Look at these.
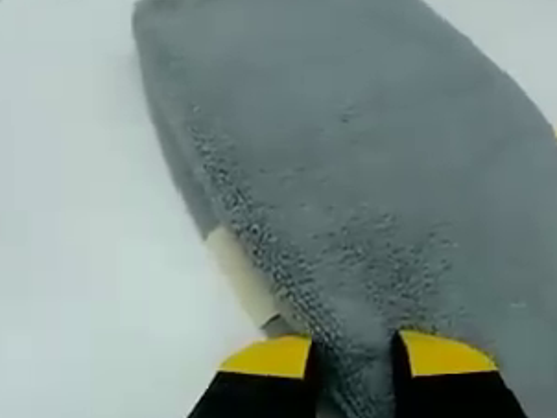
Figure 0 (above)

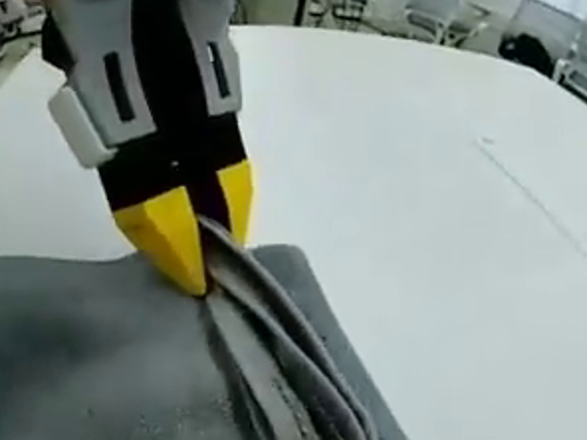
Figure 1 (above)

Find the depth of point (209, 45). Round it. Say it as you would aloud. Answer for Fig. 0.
nineteen centimetres

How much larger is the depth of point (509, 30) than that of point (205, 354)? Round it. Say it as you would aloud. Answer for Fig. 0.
twelve centimetres

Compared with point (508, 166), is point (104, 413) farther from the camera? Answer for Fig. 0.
no

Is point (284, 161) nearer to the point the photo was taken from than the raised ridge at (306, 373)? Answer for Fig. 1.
no

